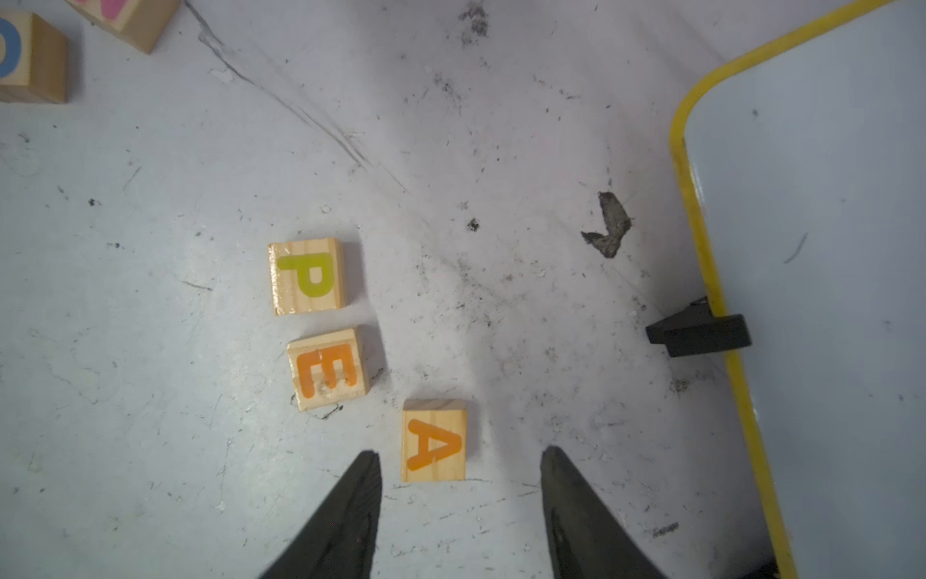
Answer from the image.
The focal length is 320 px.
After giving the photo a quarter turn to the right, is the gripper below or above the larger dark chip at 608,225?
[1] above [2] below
1
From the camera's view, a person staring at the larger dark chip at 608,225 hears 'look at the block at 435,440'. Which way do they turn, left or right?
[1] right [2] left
2
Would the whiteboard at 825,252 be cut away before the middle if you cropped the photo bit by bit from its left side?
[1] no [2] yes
1
